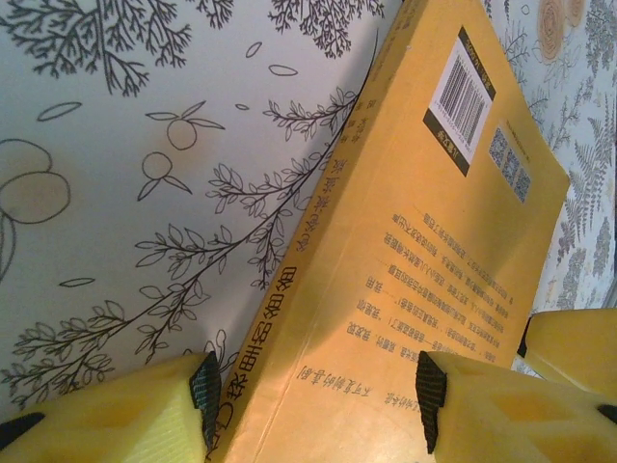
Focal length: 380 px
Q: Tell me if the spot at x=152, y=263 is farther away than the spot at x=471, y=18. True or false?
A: false
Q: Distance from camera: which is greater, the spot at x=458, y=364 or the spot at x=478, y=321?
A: spot at x=478, y=321
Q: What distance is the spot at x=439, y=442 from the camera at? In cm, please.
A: 7.9
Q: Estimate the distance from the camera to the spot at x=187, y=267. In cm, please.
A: 8.8
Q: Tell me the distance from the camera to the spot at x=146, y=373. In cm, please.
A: 7.9
